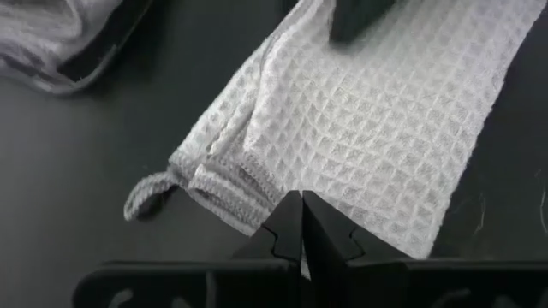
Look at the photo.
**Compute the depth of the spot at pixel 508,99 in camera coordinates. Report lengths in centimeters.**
Estimated at 14 cm.

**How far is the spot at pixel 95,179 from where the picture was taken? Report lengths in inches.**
Its depth is about 6 in.

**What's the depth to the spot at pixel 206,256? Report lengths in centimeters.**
That's 13 cm.

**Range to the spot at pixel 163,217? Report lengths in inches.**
Somewhere near 6 in.

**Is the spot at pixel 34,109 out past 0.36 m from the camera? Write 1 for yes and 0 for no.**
0

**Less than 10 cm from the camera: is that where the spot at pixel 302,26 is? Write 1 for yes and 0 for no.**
0

